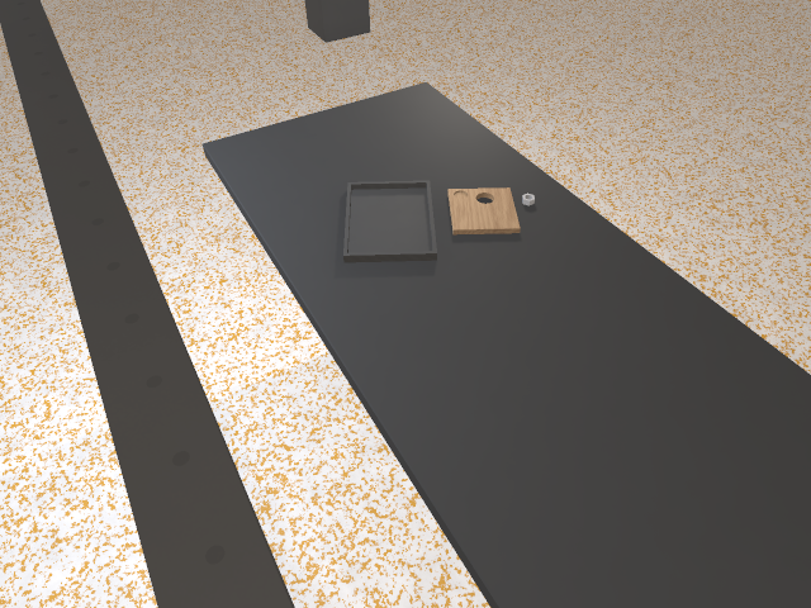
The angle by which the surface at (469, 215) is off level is 0°.
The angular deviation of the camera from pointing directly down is 44°.
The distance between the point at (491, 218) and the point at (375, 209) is 19.2 centimetres.
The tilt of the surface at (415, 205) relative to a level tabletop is 0°.
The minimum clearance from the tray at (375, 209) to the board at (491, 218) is 3.0 centimetres.
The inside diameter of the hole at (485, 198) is 3.1 centimetres.
